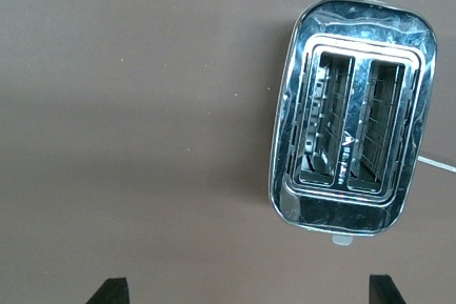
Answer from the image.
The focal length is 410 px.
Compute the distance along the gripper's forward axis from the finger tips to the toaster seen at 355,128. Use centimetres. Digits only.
26.8
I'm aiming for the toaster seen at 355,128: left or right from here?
right
